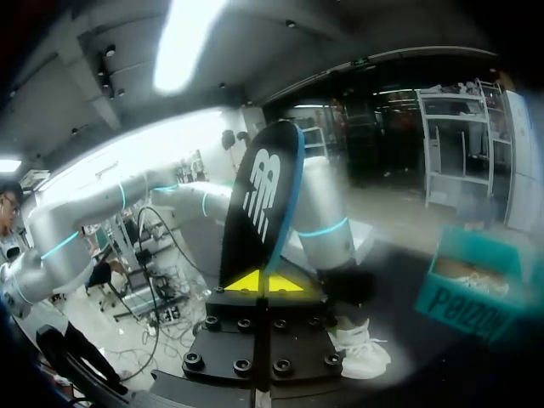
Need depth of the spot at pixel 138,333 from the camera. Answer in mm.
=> Approx. 1112 mm
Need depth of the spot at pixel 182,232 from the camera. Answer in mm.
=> Approx. 1414 mm
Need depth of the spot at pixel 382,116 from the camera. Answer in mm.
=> Approx. 2894 mm
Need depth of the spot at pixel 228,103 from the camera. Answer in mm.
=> Approx. 4392 mm
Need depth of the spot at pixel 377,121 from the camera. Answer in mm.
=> Approx. 3046 mm
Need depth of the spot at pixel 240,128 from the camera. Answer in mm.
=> Approx. 4717 mm
